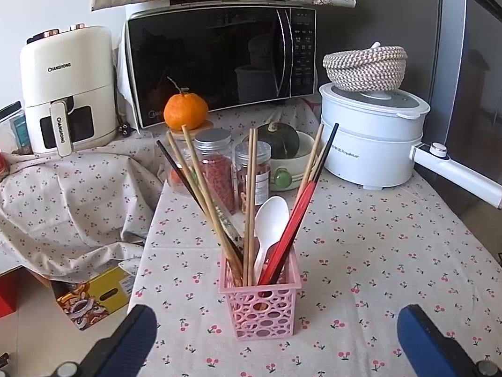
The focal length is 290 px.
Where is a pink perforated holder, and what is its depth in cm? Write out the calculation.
Location: (261, 311)
Edges: (226, 298), (297, 292)
Span in pixels = sqrt((297 - 226)^2 + (298 - 292)^2) = 71 px
Actual span: about 6.9 cm
Depth = focal length * actual span / span in pixels = 290 * 6.9 / 71 = 28.2 cm
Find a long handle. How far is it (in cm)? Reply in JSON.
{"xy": [58, 110], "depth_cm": 41.0}
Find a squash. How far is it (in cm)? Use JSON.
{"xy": [185, 108], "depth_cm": 46.2}
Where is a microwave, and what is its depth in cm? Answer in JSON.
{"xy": [235, 53], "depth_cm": 54.9}
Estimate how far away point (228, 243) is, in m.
0.294
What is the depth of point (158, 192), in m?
0.647
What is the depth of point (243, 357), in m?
0.304
